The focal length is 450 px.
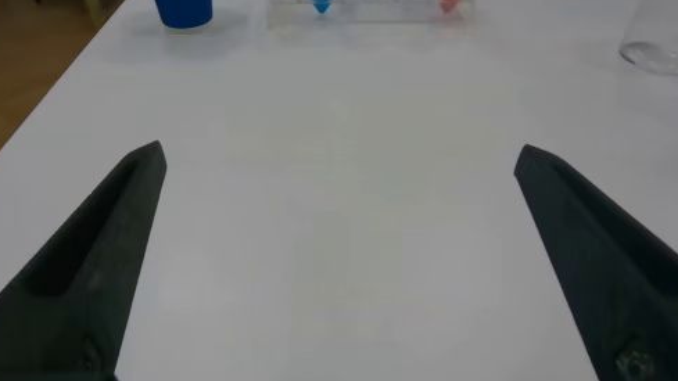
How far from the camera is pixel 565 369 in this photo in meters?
0.235

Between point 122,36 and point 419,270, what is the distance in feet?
1.359

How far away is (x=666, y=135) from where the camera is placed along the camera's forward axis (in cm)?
38.2

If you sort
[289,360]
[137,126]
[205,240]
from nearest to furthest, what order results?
[289,360] → [205,240] → [137,126]

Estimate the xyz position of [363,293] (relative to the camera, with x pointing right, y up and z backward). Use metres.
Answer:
(0.014, -0.059, -0.260)

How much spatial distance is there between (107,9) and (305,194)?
99.63 inches

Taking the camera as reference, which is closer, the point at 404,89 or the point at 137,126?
the point at 137,126

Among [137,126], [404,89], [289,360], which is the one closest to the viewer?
[289,360]

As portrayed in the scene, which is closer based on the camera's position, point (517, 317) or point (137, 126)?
point (517, 317)

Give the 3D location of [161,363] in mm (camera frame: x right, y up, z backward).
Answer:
(-91, -88, -224)

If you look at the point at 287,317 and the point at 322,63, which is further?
the point at 322,63

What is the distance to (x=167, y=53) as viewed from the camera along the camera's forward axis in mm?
452

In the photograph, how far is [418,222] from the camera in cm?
30.1

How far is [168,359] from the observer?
22.6 cm

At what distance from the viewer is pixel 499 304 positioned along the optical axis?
0.260 m

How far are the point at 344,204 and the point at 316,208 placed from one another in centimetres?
2.0

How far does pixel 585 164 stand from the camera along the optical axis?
0.352 m

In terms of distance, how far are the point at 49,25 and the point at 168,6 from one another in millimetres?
2192

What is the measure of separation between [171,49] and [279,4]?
0.139 metres

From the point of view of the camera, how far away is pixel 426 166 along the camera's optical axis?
0.341m

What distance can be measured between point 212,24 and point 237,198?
0.949 ft

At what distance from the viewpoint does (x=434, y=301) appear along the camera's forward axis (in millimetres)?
259

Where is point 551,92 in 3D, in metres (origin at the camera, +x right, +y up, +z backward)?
(0.194, 0.091, -0.422)
